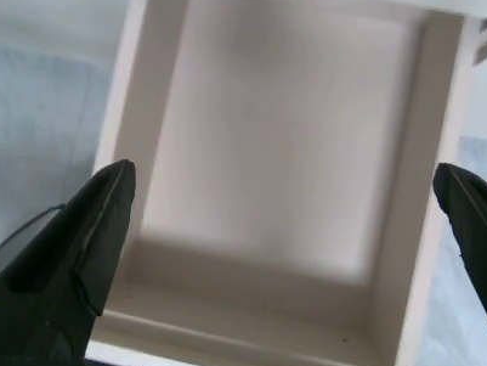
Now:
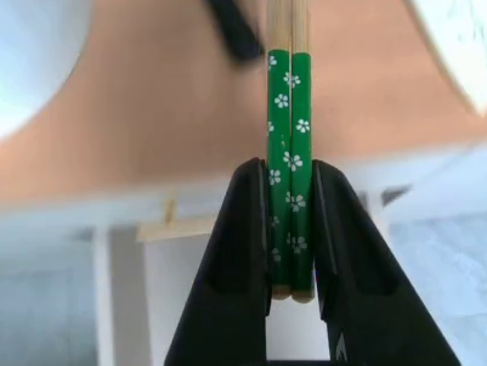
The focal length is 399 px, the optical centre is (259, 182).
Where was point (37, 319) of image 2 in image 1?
[47, 113]
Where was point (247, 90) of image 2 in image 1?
out of view
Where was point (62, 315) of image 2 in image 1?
[73, 117]
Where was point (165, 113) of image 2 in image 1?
out of view
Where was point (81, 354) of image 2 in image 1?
[81, 160]
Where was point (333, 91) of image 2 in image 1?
out of view
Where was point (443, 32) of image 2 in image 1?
out of view
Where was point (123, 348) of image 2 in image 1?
[131, 122]
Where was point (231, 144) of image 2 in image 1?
out of view
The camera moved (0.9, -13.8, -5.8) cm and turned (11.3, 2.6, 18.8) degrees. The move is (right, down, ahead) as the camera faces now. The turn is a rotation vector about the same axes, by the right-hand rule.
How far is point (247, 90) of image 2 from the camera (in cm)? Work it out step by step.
Same point in image 1: out of view, so can't triangulate
Depth ≈ 22.3 cm
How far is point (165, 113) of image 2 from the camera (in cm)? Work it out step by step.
Same point in image 1: out of view, so can't triangulate
Depth ≈ 22.0 cm
